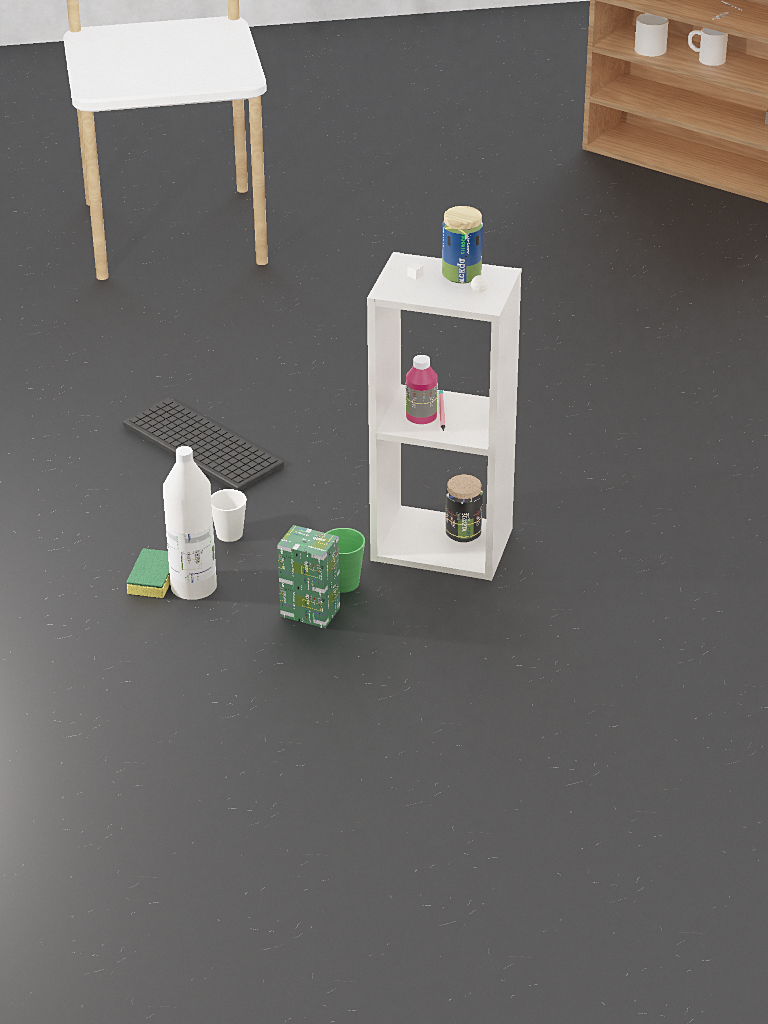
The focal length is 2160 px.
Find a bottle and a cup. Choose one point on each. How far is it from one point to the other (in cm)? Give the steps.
Bottle: at (189, 529), depth ≈ 400.3 cm
Cup: at (228, 514), depth ≈ 419.8 cm
Gap in the image plane ≈ 6.4 cm
Depth gap = 419.8 - 400.3 = 19.5 cm
Distance = √(gap in the image plane² + depth gap²) = √(6.4² + 19.5²) = 20.5 cm
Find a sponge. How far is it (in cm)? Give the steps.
Location: (150, 574)
Opposite edges: (132, 570), (169, 575)
Apparent size = √((169 - 132)² + (575 - 570)²) = 37 px
Real size ≈ 7.2 cm
Distance from the camera = focal length · real size / apparent size = 2160 · 7.2 / 37 = 420.3 cm
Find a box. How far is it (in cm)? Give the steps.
Location: (309, 576)
Opposite edges: (307, 529), (309, 623)
Apparent size = √((309 - 307)² + (623 - 529)²) = 94 px
Real size ≈ 18.1 cm
Distance from the camera = focal length · real size / apparent size = 2160 · 18.1 / 94 = 415.9 cm
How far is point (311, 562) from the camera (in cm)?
394.7
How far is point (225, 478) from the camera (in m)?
4.401
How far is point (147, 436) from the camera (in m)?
4.534
